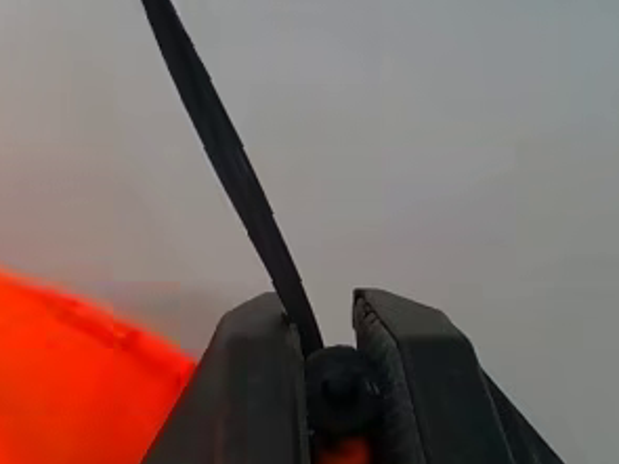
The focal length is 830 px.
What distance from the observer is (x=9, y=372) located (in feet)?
0.313

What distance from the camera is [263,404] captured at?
72 mm

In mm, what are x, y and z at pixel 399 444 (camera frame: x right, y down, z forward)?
(8, 19, 74)

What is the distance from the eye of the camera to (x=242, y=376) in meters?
0.076

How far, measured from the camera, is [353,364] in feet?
0.272

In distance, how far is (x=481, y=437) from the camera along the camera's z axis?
0.071 meters

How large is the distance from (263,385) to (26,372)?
0.037 meters

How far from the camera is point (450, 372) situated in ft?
0.254

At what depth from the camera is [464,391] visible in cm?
7.5

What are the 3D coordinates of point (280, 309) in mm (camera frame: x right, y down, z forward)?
(-3, 8, 88)

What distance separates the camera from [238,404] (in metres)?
0.072

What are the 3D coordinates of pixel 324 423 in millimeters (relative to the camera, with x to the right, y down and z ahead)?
(1, 18, 79)

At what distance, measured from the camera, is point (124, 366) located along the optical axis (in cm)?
10.2
